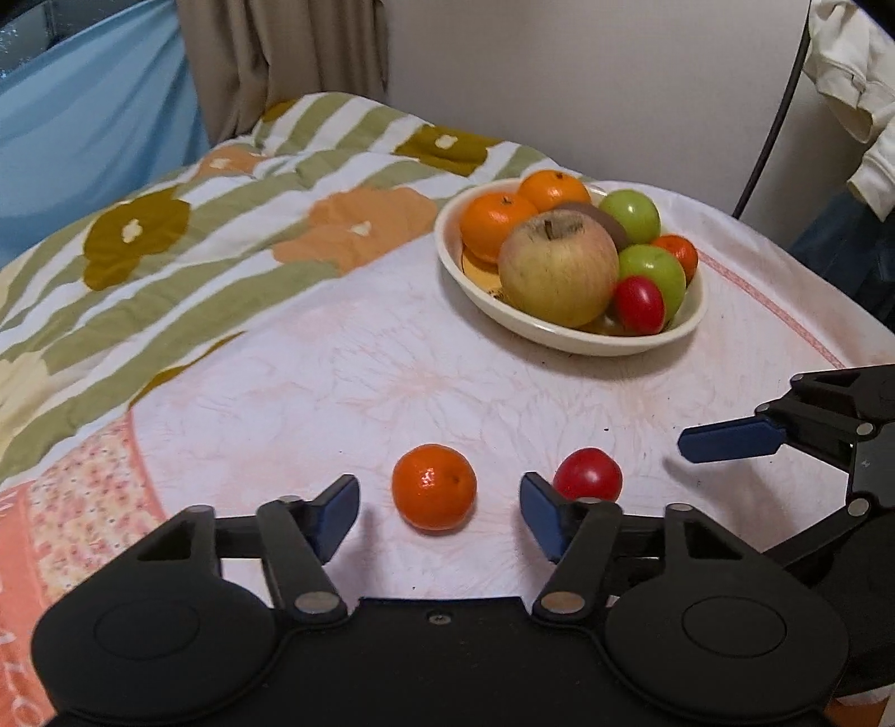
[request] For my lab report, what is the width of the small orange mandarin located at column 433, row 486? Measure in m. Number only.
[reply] 0.037
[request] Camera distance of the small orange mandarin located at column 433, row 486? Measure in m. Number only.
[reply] 0.165
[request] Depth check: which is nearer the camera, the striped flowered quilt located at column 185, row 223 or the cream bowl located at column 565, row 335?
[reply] cream bowl
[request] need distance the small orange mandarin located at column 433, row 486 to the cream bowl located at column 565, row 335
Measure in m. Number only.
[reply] 0.105
